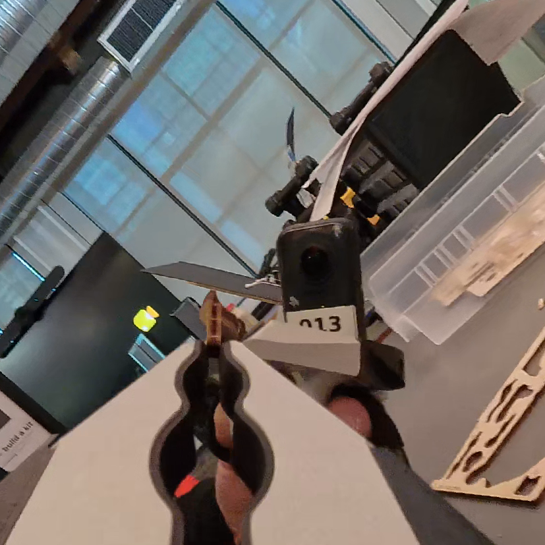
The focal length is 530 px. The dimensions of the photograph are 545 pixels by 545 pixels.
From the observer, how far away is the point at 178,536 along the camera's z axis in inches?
2.72

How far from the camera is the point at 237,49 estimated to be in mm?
5566

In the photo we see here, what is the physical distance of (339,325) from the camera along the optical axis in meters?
0.307

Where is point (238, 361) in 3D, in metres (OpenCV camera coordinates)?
(-0.008, 0.021, 0.119)

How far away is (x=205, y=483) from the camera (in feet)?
1.203

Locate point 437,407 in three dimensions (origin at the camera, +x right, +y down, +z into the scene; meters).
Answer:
(0.137, 0.120, 0.453)

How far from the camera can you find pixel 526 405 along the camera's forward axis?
35.1 cm

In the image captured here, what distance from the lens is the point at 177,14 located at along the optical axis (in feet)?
15.250

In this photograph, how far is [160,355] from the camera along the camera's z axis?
75.76 inches

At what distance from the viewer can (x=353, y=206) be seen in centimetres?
147.8

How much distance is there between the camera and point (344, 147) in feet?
2.624
